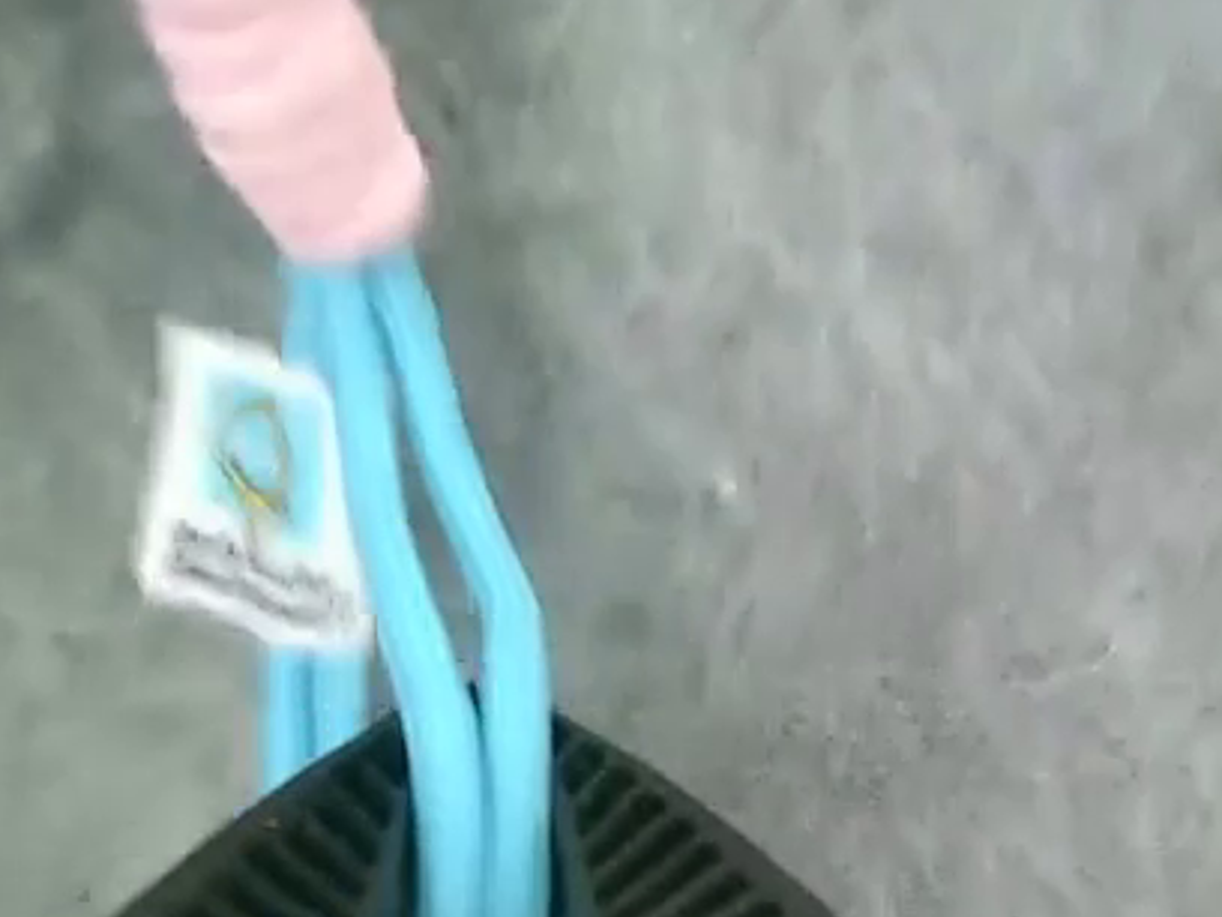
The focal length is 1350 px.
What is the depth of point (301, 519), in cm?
16.3
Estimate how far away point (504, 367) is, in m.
0.18
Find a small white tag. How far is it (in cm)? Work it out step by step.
Pixel: (247, 522)
Edges: (247, 629), (279, 358)
Size in pixels = √((279 - 247)² + (629 - 358)²) = 273 px
Actual size ≈ 3.3 cm
Depth = focal length · actual size / size in pixels = 1350 · 3.3 / 273 = 16.3 cm
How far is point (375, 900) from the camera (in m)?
0.10
